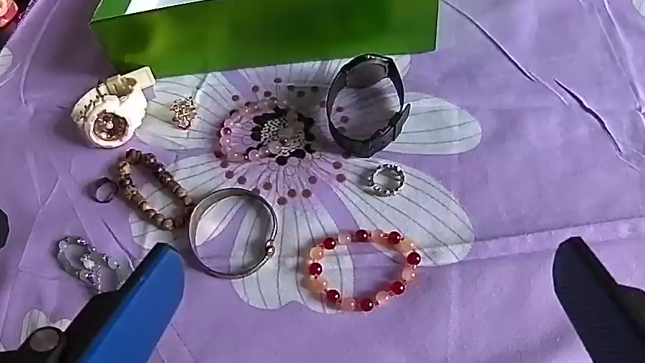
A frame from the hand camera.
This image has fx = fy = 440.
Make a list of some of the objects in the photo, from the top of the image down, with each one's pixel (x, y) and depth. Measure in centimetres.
- black smart band: [364, 70], 31.4 cm
- pink bead bracelet: [265, 129], 31.1 cm
- brown bead bracelet: [132, 157], 29.0 cm
- silver ring: [386, 179], 28.2 cm
- dark ring: [103, 190], 28.2 cm
- red bead bracelet: [411, 255], 24.7 cm

